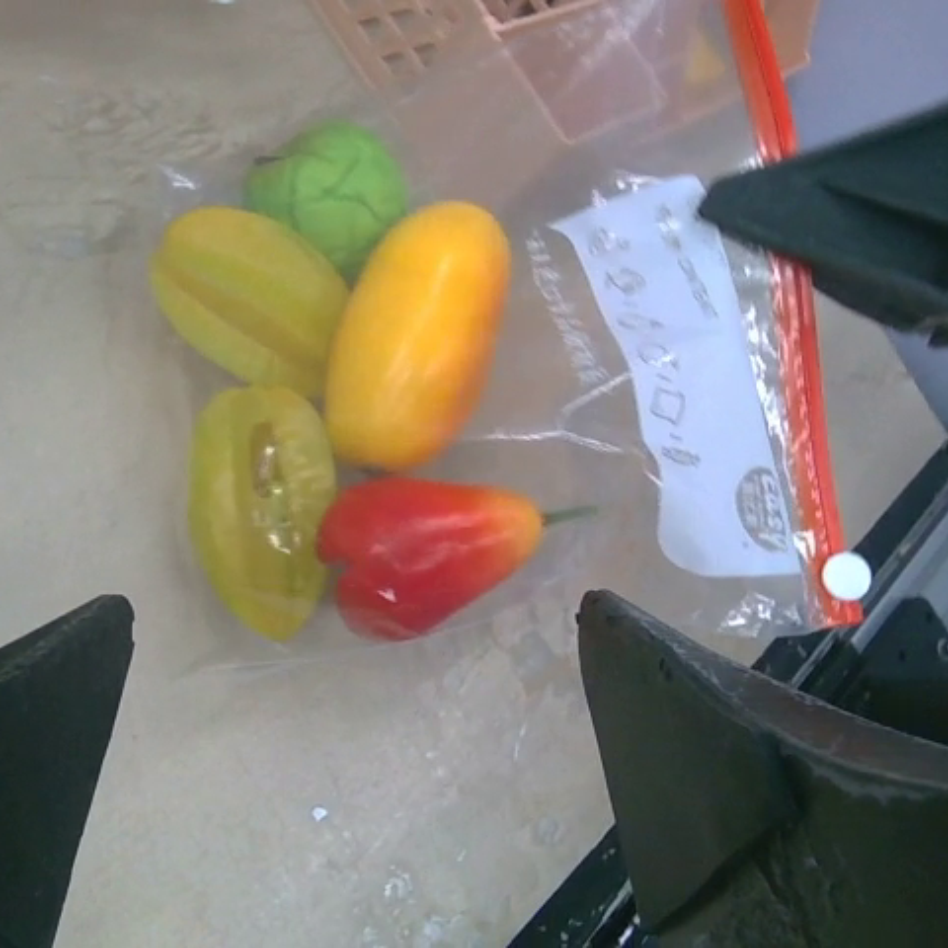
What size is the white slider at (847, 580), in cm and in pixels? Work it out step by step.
True span ≈ 1.6 cm
Edges: (847, 552), (847, 601)
Span in the image = 601 - 552 = 49 px
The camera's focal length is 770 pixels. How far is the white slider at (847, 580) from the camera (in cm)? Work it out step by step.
Distance from the camera = focal length · true span / span in the image = 770 · 1.6 / 49 = 25.1 cm
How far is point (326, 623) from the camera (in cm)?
33.1
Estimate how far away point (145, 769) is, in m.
0.287
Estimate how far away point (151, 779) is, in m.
0.288
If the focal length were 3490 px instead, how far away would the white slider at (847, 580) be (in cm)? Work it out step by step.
Distance from the camera = focal length · true span / span in the image = 3490 · 1.6 / 49 = 114.0 cm
